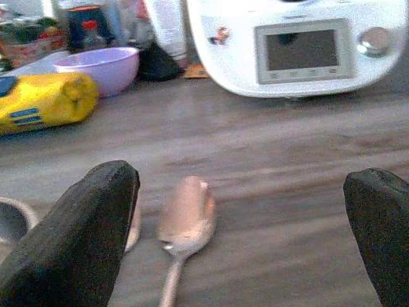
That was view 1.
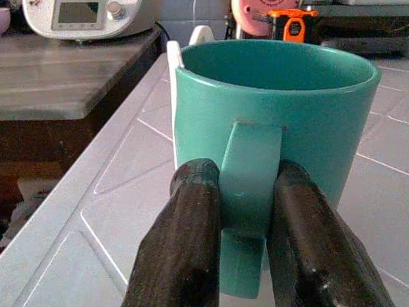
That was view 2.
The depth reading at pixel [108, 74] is 509 mm.
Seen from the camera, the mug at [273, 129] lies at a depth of 95 mm.
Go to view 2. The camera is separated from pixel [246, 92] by 95 mm.
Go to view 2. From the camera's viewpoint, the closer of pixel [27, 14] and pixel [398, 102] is pixel [398, 102].
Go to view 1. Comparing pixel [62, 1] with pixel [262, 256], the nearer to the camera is pixel [262, 256].
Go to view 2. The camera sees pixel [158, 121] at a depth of 345 mm.
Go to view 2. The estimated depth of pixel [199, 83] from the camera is 104 mm.
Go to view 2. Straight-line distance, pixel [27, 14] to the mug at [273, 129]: 835 mm.
